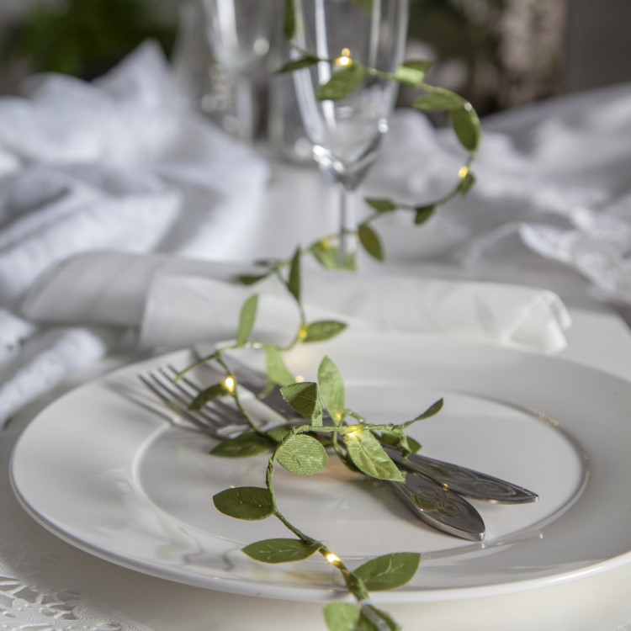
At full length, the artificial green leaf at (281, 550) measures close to 2.5 cm.
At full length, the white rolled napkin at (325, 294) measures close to 26.6 cm.
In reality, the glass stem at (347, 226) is 0.9 cm wide.
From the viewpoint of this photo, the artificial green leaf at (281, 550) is 42.9 cm away.
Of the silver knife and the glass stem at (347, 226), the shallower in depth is the silver knife.
